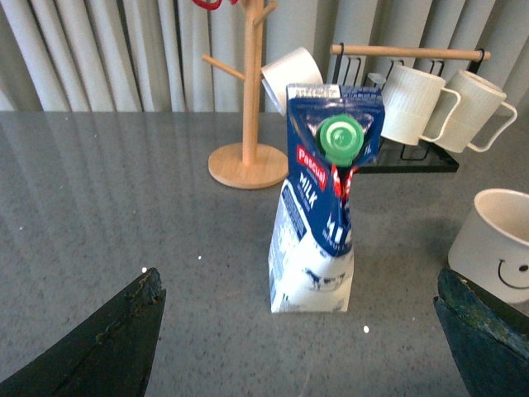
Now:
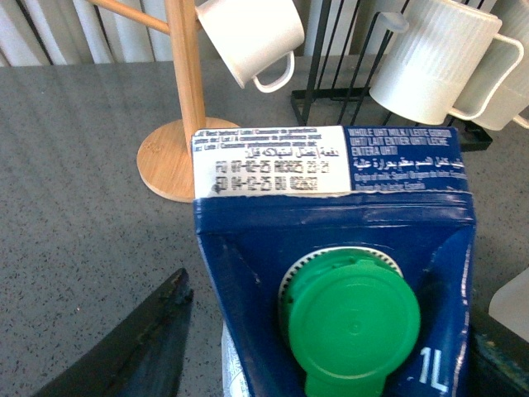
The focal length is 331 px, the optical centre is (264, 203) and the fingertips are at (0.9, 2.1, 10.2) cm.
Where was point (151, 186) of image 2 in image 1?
[218, 177]
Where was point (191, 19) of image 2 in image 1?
[258, 73]
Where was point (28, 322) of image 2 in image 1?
[144, 241]
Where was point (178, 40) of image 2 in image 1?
[249, 85]
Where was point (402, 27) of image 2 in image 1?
[382, 80]
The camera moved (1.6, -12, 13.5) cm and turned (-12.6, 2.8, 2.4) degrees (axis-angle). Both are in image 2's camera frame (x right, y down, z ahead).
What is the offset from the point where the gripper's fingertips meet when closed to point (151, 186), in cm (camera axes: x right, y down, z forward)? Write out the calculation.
Match in image 1: (218, 177)
Lens distortion: small
With the camera's turn undone = (218, 177) rotated by (12.6, -2.8, -2.4) degrees = (196, 103)
Parallax in y = 103 − 186 = -83 px
Pixels from centre = 103 − 203 = -100 px
Depth = (focal length × move down − pixels from centre × move ahead) / parallax = (331 × (-12) − (-100) × 13.5) / (-83) = (-3972 − (-1350)) / (-83) = -2622 / (-83) = 31.6 cm
Right of the camera = (x − centre x) × depth / focal length = (151 − 264) × 31.6 / 331 = -10.8 cm
Down from the camera = (y − centre y) × depth / focal length = (186 − 203) × 31.6 / 331 = -1.6 cm
Offset = (right, down, depth) − fingertips = (-10.8, -1.6, 31.6) − (0.9, 2.1, 10.2) = (-11.7, -3.7, 21.4) cm
Would closing now pinch that exact spot? no
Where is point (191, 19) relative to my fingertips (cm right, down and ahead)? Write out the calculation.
Match in image 1: (258, 73)
Lens distortion: small
With the camera's turn undone = (258, 73) rotated by (12.6, -2.8, -2.4) degrees = (232, -20)
Parallax in x = 232 − 191 = 41 px
Pixels from centre = 232 − 264 = -32 px
Depth = (focal length × move right − pixels from centre × move ahead) / parallax = (331 × 1.6 − (-32) × 13.5) / 41 = (529.6 − (-432)) / 41 = 961.6 / 41 = 23.5 cm
Right of the camera = (x − centre x) × depth / focal length = (191 − 264) × 23.5 / 331 = -5.2 cm
Down from the camera = (y − centre y) × depth / focal length = (19 − 203) × 23.5 / 331 = -13.1 cm
Offset = (right, down, depth) − fingertips = (-5.2, -13.1, 23.5) − (0.9, 2.1, 10.2) = (-6.1, -15.2, 13.3) cm
Would closing now pinch that exact spot? no
